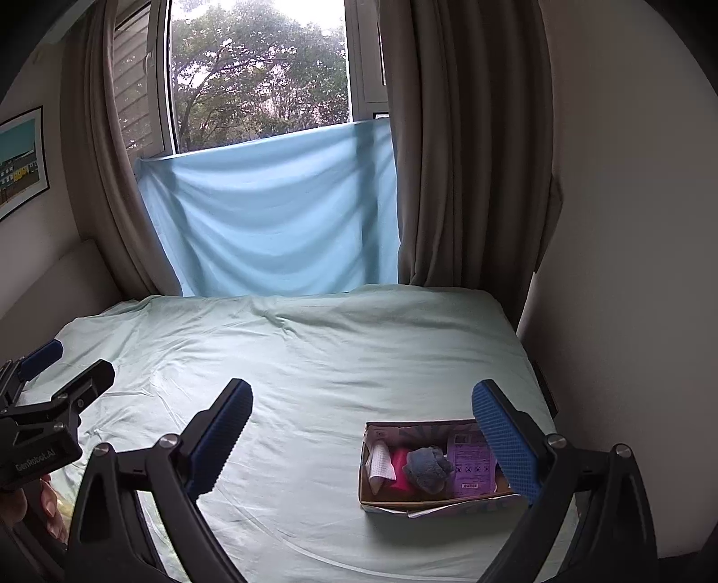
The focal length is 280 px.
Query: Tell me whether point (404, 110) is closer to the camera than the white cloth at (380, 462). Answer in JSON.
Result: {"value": false}
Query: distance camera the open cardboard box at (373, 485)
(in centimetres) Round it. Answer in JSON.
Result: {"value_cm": 45}
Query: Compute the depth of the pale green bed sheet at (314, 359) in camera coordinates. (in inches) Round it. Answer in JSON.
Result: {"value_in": 31}
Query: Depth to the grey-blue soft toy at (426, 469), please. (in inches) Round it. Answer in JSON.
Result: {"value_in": 16}
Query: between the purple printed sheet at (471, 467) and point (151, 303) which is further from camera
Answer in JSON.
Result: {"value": "point (151, 303)"}
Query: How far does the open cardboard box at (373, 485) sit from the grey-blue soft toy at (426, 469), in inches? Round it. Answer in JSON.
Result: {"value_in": 4}
